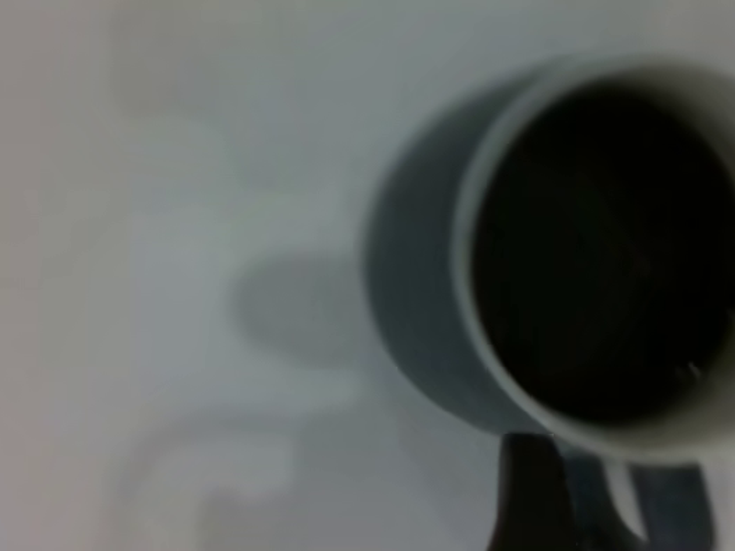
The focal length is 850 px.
Looking at this photo, what's the depth of the surface at 636,504? I need it in centimetres. Format: JSON

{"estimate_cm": 26}

I'd like to know the distance between the surface at 684,24 and the surface at 138,66. I need it in centimetres. Format: JSON

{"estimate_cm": 17}

Is the surface at 272,522 out past 20 cm from the camera? Format: JSON

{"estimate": true}

What is the depth value of the surface at 283,103? I need it in centimetres. Format: JSON

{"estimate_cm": 24}

